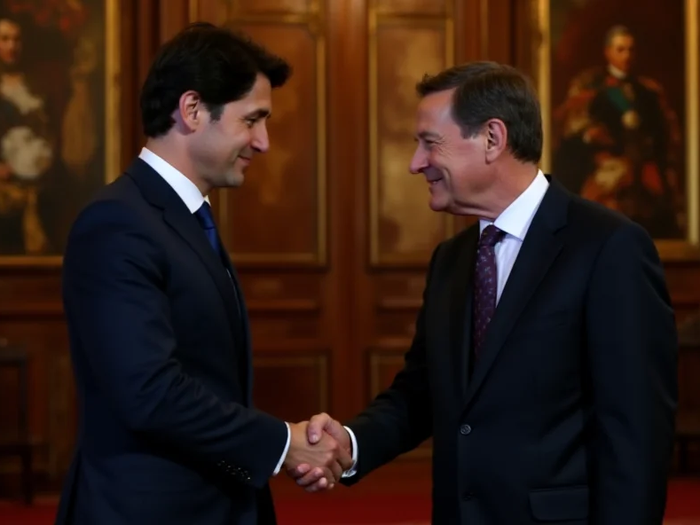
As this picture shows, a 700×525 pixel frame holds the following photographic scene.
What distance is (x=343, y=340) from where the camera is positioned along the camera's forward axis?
6.64 meters

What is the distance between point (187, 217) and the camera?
8.38ft

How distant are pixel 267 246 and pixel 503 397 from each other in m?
4.21

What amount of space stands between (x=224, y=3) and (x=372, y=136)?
1.12 m

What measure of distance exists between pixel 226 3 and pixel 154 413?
177 inches

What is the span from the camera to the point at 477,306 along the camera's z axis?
2635 millimetres

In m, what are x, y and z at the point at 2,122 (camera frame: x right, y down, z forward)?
(-1.92, -0.77, 6.30)

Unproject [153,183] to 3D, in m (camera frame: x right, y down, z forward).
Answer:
(-0.44, -0.18, 2.56)

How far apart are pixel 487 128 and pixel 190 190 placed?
708 millimetres

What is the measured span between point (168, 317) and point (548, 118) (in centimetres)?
475

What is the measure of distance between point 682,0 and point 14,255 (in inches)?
165

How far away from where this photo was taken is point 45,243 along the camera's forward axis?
635 cm

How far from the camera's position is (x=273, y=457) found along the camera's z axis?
99.0 inches

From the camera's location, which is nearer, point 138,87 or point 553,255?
point 553,255

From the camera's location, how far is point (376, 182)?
662 cm

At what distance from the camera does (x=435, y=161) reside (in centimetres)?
278

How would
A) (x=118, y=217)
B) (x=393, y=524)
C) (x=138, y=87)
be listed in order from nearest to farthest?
(x=118, y=217) < (x=393, y=524) < (x=138, y=87)

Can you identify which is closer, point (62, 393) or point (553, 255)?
point (553, 255)

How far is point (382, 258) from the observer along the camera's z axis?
21.8 feet

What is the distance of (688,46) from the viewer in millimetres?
6821

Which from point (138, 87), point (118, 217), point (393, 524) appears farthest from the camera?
point (138, 87)

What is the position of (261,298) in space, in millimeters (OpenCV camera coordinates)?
(-512, 207, 6582)

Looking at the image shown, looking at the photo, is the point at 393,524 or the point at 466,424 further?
the point at 393,524
